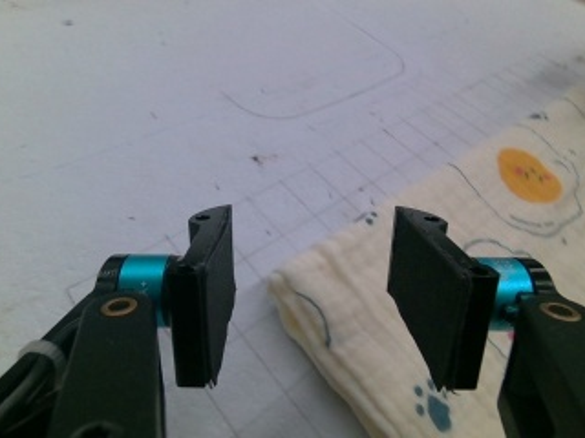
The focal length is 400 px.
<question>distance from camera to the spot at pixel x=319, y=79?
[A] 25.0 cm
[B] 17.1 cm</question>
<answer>[A]</answer>
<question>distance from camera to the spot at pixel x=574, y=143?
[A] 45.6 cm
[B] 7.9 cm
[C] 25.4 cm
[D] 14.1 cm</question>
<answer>[C]</answer>
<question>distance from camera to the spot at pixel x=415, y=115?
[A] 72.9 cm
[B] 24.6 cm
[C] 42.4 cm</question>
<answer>[B]</answer>
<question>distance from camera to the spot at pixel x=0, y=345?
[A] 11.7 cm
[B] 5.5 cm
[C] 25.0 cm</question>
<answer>[A]</answer>
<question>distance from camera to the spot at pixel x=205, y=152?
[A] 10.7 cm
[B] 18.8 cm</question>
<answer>[B]</answer>
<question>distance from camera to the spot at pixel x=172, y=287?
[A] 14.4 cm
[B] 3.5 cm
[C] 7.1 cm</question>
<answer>[C]</answer>
